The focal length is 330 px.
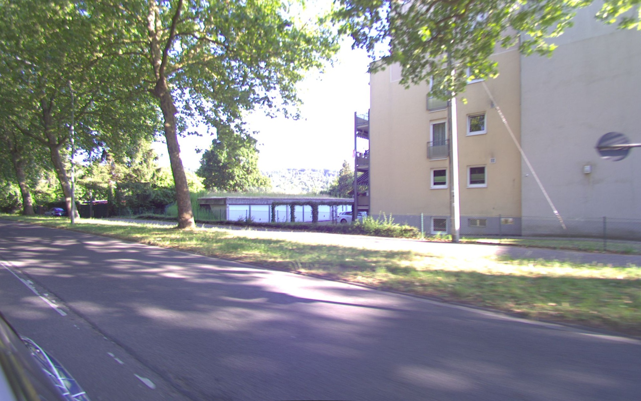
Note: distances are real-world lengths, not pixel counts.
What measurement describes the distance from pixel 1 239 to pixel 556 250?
69.8 feet

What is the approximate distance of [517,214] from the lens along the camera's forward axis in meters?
16.4

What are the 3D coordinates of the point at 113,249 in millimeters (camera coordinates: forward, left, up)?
(10669, 6461, -1555)

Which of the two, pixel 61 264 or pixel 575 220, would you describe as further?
pixel 575 220

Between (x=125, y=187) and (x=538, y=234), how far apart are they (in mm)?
37157

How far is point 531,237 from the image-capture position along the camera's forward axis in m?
14.6

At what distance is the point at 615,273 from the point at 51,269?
11248 millimetres

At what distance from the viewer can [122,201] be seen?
3614 cm

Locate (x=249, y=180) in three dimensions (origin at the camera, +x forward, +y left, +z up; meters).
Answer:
(57.08, 11.38, 3.19)

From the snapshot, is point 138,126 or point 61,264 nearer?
point 61,264

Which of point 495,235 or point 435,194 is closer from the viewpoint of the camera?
point 495,235

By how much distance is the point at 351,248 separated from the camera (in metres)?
9.70

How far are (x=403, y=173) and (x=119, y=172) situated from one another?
32.5 meters

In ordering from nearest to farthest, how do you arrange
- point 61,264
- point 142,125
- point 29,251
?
point 61,264 → point 29,251 → point 142,125

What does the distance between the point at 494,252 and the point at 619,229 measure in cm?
717

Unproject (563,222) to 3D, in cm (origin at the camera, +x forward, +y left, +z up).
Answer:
(1419, -1054, -97)

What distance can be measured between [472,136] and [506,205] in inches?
153

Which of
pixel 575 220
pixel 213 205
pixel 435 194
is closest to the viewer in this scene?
pixel 575 220

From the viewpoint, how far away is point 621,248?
10730 millimetres

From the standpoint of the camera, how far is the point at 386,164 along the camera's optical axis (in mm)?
20960

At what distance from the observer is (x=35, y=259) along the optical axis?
8742 mm

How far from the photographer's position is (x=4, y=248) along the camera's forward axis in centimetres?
1104

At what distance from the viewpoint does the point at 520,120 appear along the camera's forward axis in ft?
53.7
